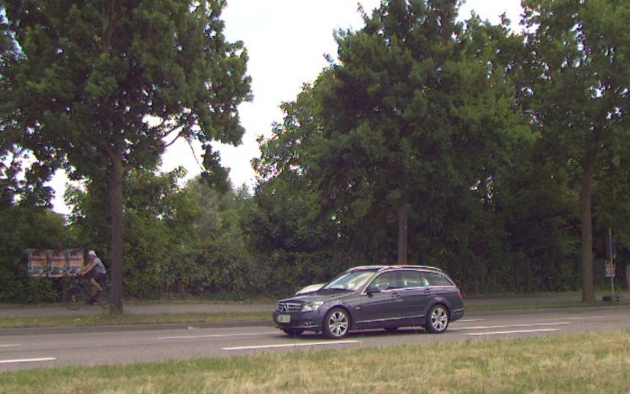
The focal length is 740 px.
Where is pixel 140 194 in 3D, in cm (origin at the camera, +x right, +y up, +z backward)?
(-650, 10, -2723)

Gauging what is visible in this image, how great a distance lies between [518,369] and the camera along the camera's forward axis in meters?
7.93

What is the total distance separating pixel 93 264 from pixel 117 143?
5.10 meters

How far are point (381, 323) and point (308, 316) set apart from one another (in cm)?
274

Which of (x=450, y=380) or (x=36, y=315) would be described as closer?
(x=450, y=380)

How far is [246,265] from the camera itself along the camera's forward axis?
27.9 m

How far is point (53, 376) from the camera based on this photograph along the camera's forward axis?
7163mm

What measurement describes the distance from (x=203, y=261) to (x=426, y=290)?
12.3 meters

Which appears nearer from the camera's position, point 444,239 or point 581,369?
point 581,369

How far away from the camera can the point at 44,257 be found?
921 inches

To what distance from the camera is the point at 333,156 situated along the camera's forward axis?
78.7 ft

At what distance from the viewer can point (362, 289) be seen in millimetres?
15487

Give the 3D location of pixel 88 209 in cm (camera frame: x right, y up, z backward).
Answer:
(-666, -35, -2135)

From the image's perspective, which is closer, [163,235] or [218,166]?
[218,166]

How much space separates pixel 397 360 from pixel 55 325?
1137 centimetres

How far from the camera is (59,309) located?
19995 mm

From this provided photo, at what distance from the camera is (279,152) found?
34444 mm

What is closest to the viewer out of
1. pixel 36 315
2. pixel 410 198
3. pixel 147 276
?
pixel 36 315

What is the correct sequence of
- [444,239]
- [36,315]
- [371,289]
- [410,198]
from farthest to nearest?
[444,239] > [410,198] > [36,315] > [371,289]

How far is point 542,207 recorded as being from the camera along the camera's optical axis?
125 ft

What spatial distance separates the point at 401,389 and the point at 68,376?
3.29m

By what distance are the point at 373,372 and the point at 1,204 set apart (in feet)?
48.9

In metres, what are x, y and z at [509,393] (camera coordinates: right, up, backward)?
(1.68, -1.65, -6.54)
